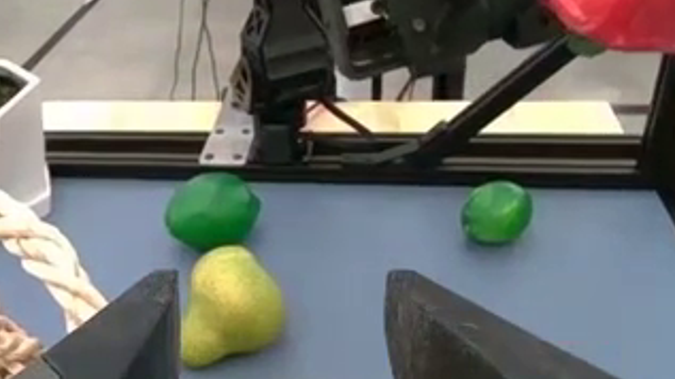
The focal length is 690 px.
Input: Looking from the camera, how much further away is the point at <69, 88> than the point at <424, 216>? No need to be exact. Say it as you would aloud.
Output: two hundred sixteen centimetres
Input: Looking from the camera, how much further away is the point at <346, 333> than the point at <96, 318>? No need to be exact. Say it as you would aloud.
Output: forty-seven centimetres
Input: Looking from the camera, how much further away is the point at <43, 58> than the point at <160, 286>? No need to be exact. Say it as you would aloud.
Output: two hundred ninety-nine centimetres
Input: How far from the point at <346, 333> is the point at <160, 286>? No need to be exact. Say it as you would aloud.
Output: forty-seven centimetres
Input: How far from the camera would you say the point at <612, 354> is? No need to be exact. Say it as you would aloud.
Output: fifty-four centimetres
